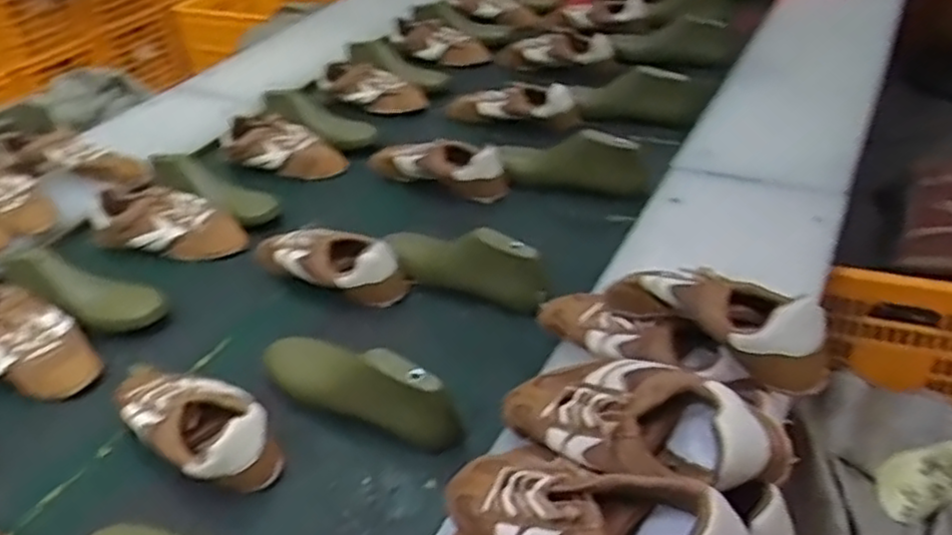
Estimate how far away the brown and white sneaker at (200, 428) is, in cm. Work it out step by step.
Opposite edges: (115, 402), (282, 451)
Real span across the line of sight ≈ 19.1 cm
Apparent span = √((282 - 115)² + (451 - 402)²) = 174 px
Focal length ≈ 740 px
Depth = focal length · real span / apparent span = 740 · 19.1 / 174 = 81.2 cm
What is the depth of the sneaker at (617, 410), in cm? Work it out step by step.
Opposite edges: (503, 399), (791, 441)
Real span across the line of sight ≈ 24.6 cm
Apparent span = √((791 - 503)² + (441 - 399)²) = 291 px
Depth = focal length · real span / apparent span = 740 · 24.6 / 291 = 62.6 cm
